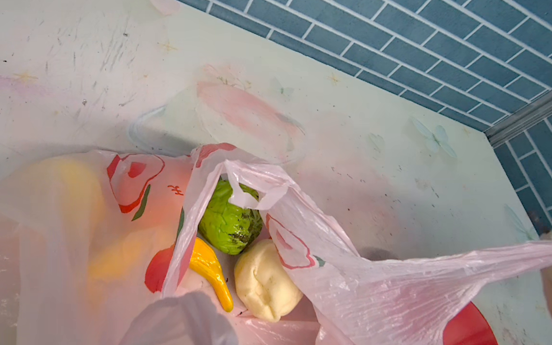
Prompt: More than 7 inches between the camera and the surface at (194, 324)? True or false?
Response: False

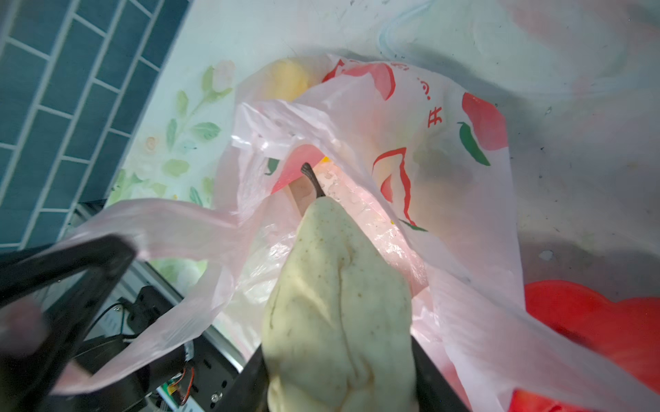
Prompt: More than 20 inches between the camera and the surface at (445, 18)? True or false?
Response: False

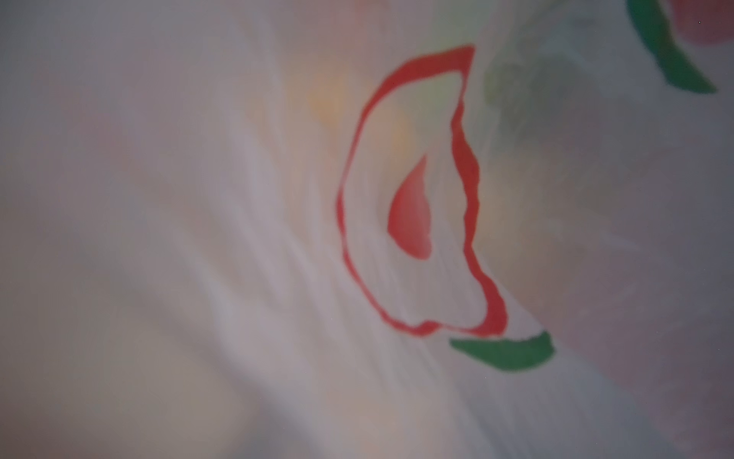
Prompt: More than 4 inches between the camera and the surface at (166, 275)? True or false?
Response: True

